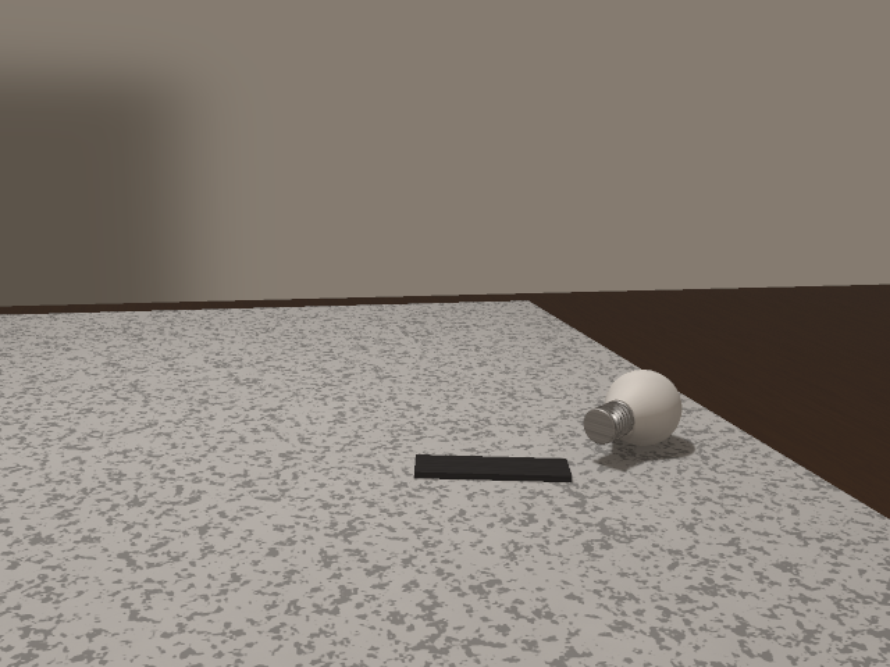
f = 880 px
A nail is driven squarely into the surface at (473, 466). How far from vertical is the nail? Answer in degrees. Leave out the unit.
1
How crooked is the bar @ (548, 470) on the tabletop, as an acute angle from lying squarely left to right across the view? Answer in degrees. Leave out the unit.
0
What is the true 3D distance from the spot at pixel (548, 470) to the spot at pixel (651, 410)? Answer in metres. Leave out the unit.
0.088
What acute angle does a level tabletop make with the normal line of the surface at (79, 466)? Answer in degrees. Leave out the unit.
90
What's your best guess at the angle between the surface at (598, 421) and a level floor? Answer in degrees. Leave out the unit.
90
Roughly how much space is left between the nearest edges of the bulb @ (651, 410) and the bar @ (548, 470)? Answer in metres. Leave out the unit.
0.021
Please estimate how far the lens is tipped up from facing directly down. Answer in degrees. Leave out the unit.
76
